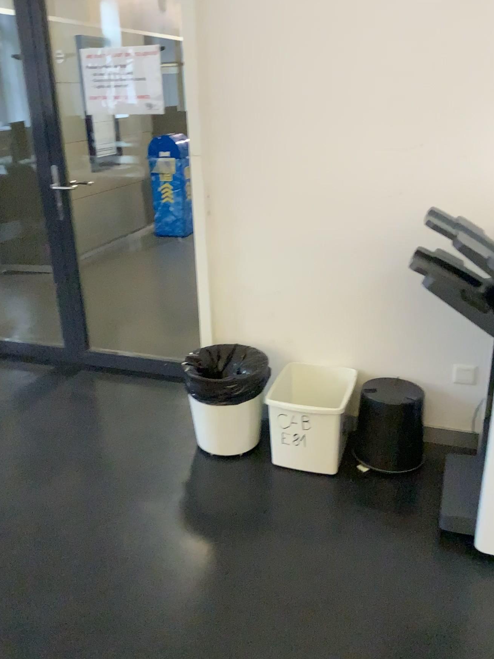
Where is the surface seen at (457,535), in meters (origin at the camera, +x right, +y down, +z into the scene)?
(0.72, 0.70, 2.08)

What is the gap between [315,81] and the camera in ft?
7.53

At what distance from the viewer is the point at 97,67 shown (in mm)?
2891

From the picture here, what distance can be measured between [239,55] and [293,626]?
2031 millimetres

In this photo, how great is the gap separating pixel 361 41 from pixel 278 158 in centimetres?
52

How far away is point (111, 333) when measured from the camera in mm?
4009

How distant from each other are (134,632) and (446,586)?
96cm

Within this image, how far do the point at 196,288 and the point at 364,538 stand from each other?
132cm

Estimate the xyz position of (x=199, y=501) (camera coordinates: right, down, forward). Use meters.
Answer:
(-0.18, 0.66, 2.34)

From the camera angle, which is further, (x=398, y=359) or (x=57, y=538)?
(x=398, y=359)

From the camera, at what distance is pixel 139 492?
2392mm

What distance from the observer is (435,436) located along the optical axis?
8.67ft

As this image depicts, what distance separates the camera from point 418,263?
6.25ft

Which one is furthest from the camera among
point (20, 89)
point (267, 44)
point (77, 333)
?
point (77, 333)

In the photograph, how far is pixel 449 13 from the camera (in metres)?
2.08

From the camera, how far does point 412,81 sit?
2194mm

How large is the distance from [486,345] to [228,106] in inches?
55.7

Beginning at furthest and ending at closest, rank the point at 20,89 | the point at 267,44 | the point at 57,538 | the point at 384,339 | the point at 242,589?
the point at 20,89, the point at 384,339, the point at 267,44, the point at 57,538, the point at 242,589

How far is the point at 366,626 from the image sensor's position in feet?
5.81

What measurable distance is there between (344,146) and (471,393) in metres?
1.12

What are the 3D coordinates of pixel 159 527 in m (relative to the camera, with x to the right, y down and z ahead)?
(-0.32, 0.72, 2.20)

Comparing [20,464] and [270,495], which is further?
[20,464]

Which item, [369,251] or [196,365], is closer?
[369,251]
